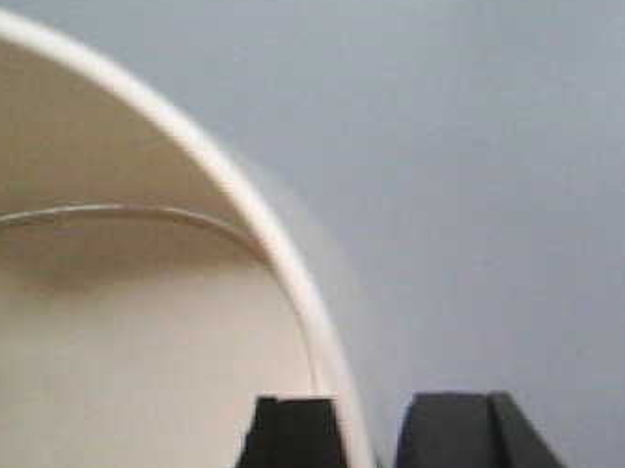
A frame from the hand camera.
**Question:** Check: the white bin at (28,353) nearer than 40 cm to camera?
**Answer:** Yep

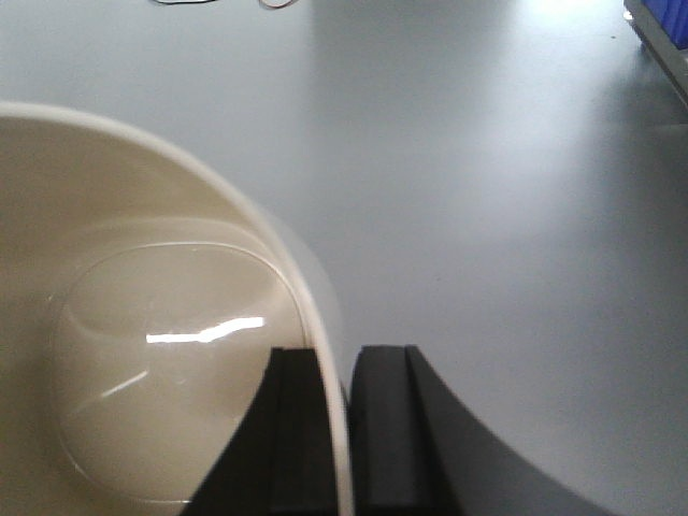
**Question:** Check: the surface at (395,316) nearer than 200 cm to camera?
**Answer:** Yep

